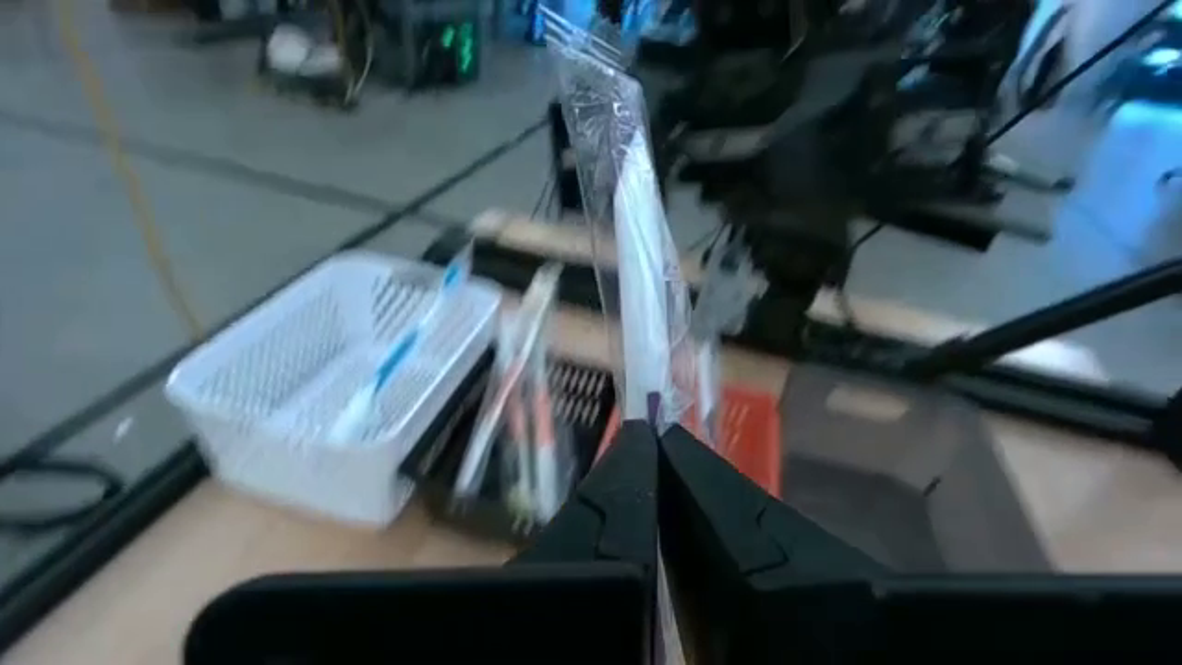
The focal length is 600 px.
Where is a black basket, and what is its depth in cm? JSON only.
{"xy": [580, 385], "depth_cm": 46.8}
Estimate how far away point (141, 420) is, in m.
1.576
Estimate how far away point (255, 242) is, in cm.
242.6
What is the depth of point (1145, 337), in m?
2.561
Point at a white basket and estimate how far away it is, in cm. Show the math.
Position in the image: (261, 388)
Opposite edges: (259, 493), (384, 256)
Size in pixels = √((384 - 259)² + (493 - 256)²) = 268 px
Actual size ≈ 20.3 cm
Depth = focal length · actual size / size in pixels = 600 · 20.3 / 268 = 45.4 cm
